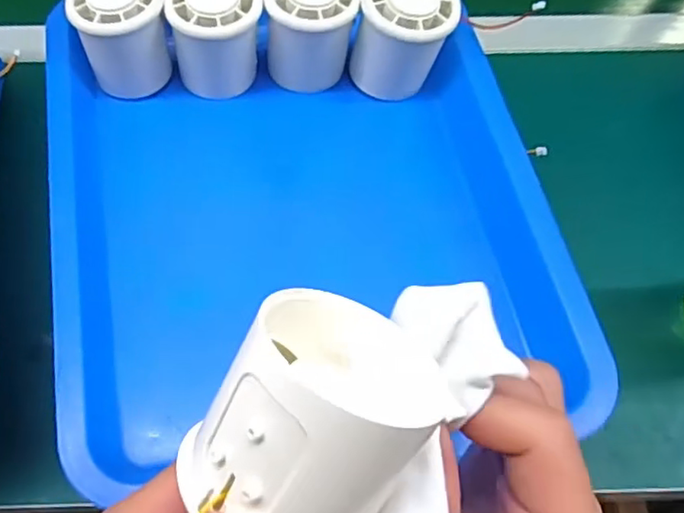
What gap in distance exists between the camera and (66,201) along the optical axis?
0.312 meters

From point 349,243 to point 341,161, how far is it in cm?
5.7

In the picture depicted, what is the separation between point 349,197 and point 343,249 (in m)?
0.035

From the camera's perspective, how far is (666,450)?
1.294 feet

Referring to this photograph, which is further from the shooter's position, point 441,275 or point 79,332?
point 441,275

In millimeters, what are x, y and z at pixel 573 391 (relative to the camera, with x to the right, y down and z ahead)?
(107, 66, 304)

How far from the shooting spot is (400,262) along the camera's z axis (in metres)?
0.369

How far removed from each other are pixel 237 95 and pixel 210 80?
2.6 cm

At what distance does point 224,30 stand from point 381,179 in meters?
0.129

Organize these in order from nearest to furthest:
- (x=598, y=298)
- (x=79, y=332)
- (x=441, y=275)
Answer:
1. (x=79, y=332)
2. (x=441, y=275)
3. (x=598, y=298)

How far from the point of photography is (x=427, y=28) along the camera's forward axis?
14.70 inches

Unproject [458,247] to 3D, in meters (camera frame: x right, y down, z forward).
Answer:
(0.064, -0.004, 0.365)

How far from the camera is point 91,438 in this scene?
257 mm

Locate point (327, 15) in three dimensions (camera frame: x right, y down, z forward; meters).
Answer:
(-0.012, -0.139, 0.369)

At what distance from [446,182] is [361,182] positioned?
0.166 feet

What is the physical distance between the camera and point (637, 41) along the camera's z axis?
63.8 cm

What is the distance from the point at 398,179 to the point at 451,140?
0.132 feet

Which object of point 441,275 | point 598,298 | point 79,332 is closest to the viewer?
point 79,332

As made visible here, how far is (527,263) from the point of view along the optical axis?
34.0cm

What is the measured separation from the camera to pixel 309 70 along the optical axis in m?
0.389

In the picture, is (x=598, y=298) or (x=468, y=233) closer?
(x=468, y=233)

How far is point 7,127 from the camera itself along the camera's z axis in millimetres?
415
